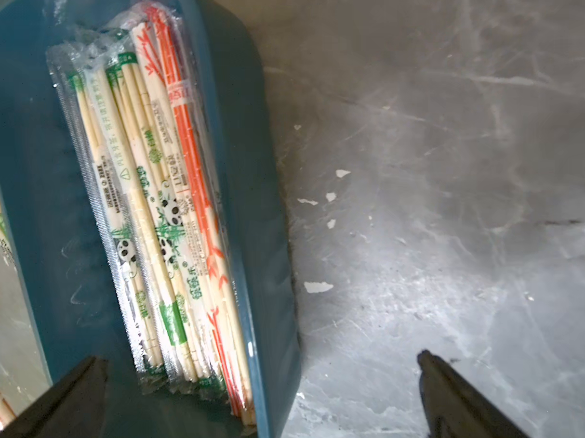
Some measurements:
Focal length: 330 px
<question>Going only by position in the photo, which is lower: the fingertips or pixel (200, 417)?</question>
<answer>In the photo, pixel (200, 417) appears lower than the fingertips.</answer>
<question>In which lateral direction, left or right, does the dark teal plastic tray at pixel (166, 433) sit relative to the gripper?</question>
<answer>The answer is left.</answer>
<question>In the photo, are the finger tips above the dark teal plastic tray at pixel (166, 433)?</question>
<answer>Yes.</answer>
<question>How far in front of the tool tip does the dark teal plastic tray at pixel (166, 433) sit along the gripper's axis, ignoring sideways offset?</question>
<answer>Something like 4.9 centimetres.</answer>
